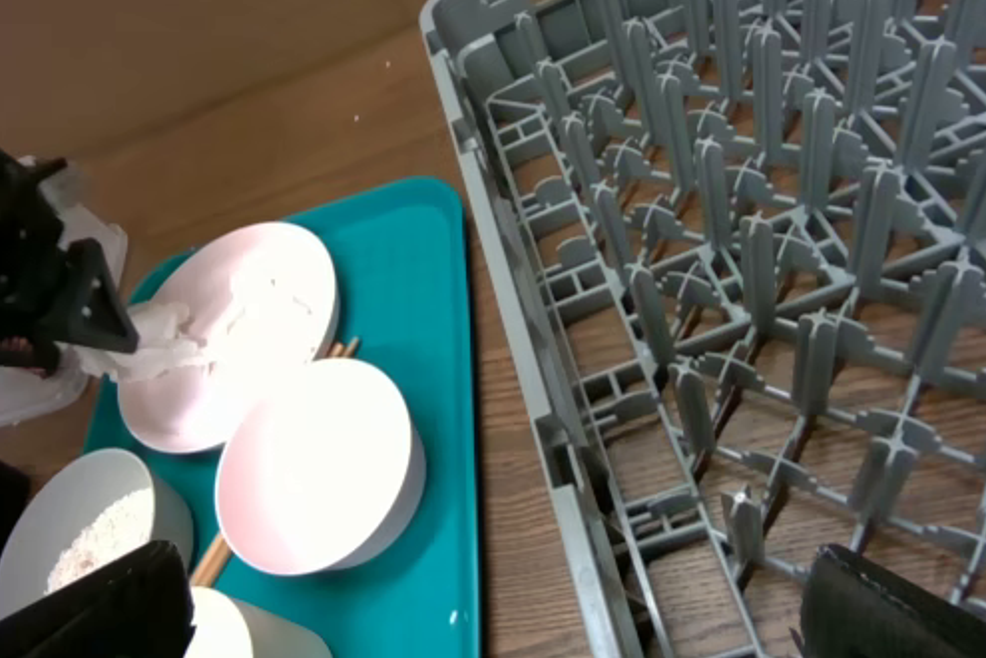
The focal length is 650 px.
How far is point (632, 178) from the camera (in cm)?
40.8
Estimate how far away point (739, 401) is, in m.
0.33
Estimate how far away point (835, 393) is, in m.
0.31
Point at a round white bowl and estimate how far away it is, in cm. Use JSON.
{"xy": [323, 465], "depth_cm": 38.1}
